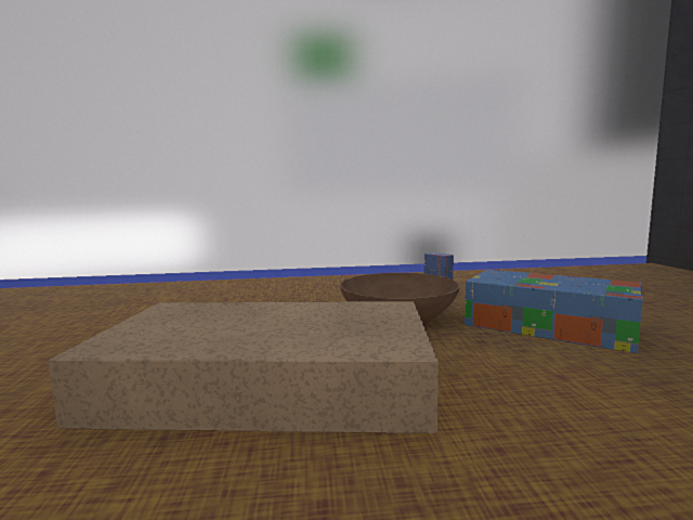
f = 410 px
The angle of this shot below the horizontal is 9°.
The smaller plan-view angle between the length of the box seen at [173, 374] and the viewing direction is 87°.
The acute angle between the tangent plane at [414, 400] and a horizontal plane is 90°.
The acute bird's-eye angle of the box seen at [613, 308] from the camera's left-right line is 35°.
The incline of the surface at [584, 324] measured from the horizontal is 90°.
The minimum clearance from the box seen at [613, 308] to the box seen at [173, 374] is 94 mm.
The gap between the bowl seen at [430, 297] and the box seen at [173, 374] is 29 mm.
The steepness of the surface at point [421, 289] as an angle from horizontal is 53°.
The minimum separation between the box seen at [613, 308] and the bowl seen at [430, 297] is 6 mm.
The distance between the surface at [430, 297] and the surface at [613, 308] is 157 mm.
